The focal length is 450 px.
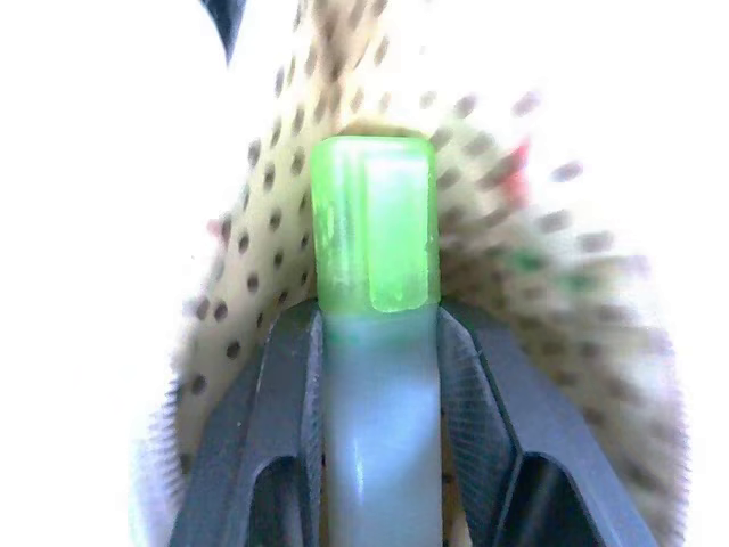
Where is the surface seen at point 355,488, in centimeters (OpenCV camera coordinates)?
(0.0, 4.1, 8.6)

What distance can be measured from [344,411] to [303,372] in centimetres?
2.2

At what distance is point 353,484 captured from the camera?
0.281 feet

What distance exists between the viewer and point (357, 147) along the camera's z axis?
8.2 cm

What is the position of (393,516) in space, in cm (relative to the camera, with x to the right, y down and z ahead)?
(0.7, 4.7, 8.6)

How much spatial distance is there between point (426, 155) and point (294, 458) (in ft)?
0.188

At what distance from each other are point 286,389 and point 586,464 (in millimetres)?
41

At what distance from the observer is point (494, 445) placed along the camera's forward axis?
62 millimetres

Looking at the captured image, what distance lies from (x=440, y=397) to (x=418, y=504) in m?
0.021

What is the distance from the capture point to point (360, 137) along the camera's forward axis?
0.083 meters

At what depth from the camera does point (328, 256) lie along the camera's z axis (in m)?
0.084

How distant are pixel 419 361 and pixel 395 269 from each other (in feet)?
0.061

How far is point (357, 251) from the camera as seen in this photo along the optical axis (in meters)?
0.083

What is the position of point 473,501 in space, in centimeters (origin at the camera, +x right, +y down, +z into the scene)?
(1.8, 3.6, 7.0)

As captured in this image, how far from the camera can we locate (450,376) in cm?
8.2

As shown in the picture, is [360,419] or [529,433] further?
[360,419]

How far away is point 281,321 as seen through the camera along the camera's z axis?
7.9 cm

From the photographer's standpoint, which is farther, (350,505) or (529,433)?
(350,505)

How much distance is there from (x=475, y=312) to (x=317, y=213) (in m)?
0.034

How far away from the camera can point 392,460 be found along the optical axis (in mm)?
86

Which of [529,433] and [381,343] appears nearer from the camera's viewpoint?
[529,433]
